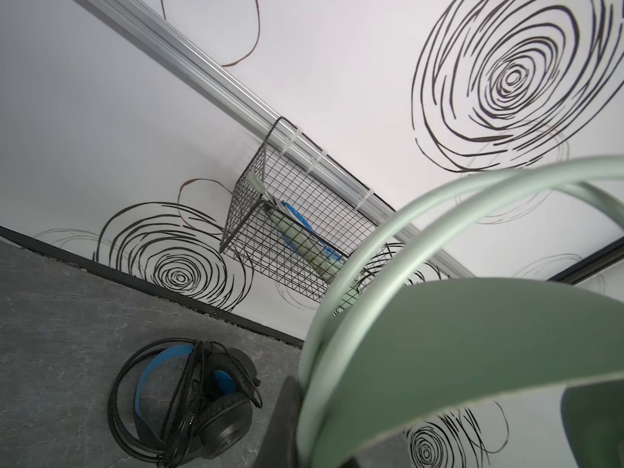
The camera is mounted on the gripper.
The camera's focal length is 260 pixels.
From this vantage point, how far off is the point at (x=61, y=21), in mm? 320
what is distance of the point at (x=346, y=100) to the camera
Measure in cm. 39.3
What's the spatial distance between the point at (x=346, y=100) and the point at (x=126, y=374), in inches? 21.3
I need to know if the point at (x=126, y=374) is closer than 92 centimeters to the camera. yes
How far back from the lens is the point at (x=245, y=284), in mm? 618
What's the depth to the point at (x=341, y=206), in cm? 47.9
